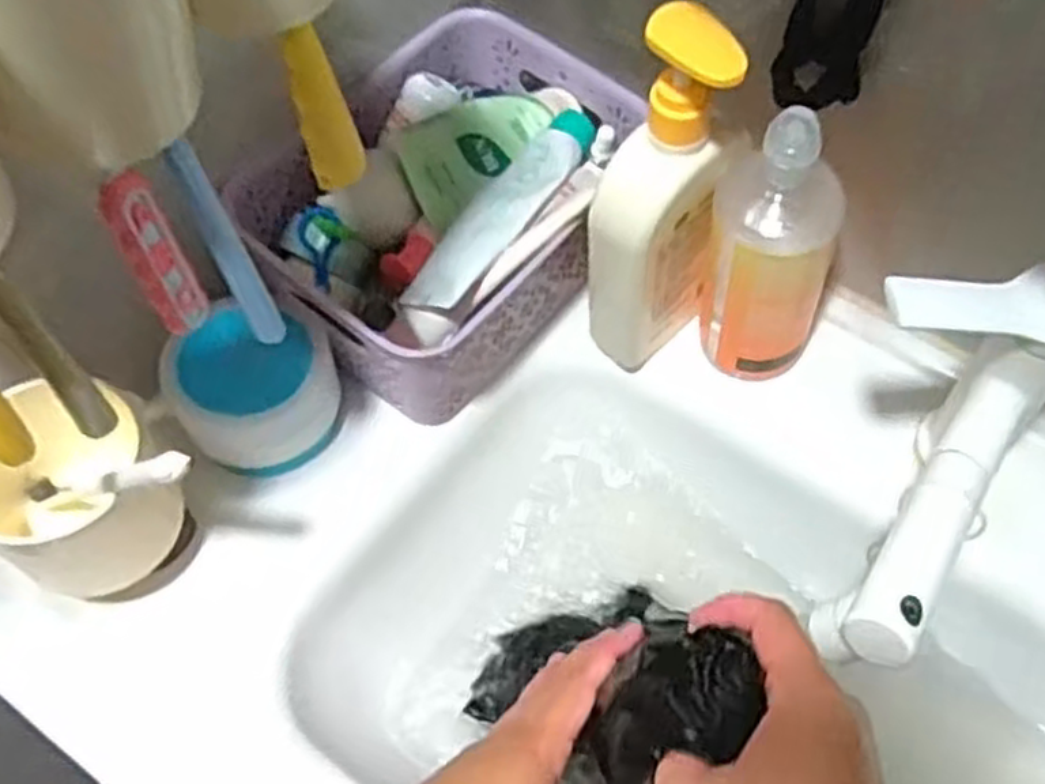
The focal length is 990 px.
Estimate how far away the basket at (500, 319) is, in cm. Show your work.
Endpoints: (339, 362), (640, 96)
Real size: about 24.9 cm
Size in the image = sqrt((640 - 339)^2 + (362 - 96)^2) = 402 px
Distance from the camera = focal length * real size / size in the image = 990 * 24.9 / 402 = 61.3 cm
